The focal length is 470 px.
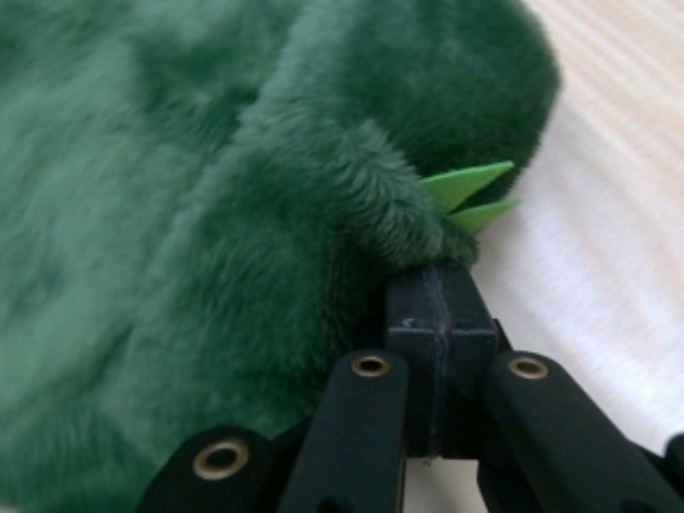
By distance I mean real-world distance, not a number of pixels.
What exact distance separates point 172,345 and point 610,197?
0.399 feet

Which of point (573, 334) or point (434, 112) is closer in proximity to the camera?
point (434, 112)

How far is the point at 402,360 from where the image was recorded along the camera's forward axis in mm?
70

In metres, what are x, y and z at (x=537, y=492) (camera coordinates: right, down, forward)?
(0.022, 0.027, 0.051)

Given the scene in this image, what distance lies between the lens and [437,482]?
3.94 inches

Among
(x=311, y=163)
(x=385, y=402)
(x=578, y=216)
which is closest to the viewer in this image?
(x=385, y=402)

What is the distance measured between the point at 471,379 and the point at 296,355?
0.106 ft

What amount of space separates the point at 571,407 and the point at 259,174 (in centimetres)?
6.1

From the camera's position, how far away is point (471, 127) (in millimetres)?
92

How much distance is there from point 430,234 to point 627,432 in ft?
0.237

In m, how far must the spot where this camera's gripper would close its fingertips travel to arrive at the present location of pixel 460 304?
0.031

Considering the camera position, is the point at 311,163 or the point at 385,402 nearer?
the point at 385,402

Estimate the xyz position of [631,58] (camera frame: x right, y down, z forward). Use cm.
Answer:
(9.5, -6.5, 14.5)

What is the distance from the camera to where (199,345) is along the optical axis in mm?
87

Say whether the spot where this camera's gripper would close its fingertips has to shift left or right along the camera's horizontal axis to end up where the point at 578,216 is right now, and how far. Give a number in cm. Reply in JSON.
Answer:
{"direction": "right", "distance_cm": 5.1}

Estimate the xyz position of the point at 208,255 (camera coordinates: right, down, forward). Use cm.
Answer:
(-2.4, 0.0, 8.6)

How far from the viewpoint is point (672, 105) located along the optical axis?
13.6 centimetres

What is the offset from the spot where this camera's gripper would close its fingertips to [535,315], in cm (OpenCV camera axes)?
(3.5, 0.9, 1.0)

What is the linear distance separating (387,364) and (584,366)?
0.072 meters

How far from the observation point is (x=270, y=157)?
83mm

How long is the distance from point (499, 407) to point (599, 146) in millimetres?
107

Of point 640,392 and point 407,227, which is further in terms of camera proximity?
point 640,392

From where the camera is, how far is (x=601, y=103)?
14.1cm

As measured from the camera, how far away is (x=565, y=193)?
133 millimetres

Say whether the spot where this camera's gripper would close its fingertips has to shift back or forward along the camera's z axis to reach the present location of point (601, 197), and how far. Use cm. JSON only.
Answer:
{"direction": "forward", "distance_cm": 1.8}

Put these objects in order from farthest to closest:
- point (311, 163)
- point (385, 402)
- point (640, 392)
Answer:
point (640, 392), point (311, 163), point (385, 402)

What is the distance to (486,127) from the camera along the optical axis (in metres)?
0.094
